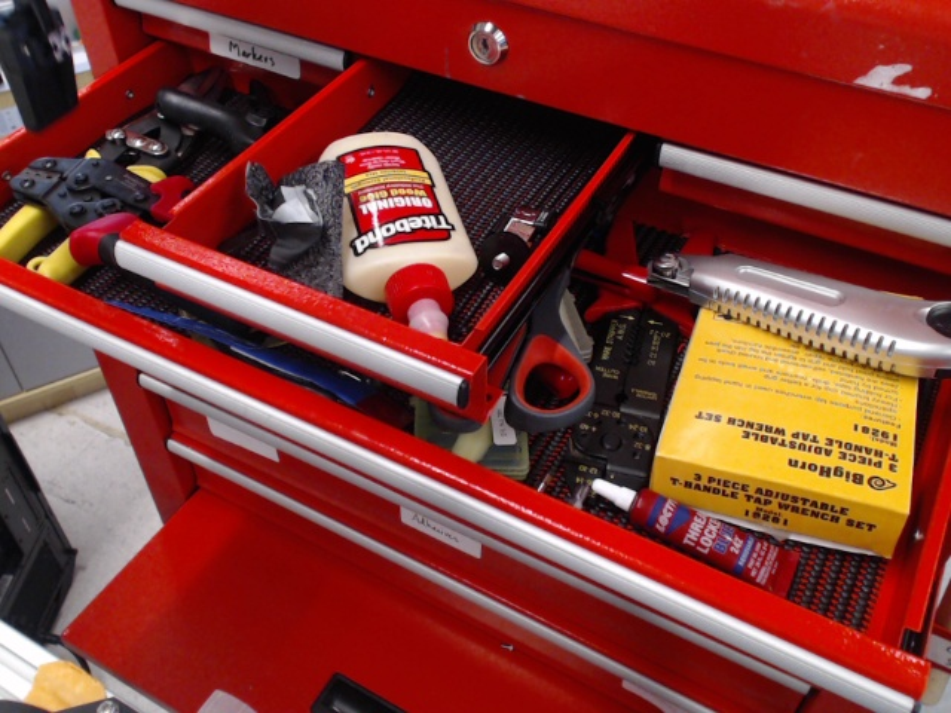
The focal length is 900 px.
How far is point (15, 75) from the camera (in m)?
0.370
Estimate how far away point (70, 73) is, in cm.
39.1
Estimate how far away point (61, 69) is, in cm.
39.2
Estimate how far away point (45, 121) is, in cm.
38.8
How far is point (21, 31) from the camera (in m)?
0.359
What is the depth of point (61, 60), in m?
0.388
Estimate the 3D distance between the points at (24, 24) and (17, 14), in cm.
0.5
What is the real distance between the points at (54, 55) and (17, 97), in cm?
2.9
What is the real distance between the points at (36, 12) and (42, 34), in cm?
0.9
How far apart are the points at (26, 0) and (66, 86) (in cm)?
5.2
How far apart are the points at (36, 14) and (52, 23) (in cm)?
1.5
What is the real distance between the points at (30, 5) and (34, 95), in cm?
3.8
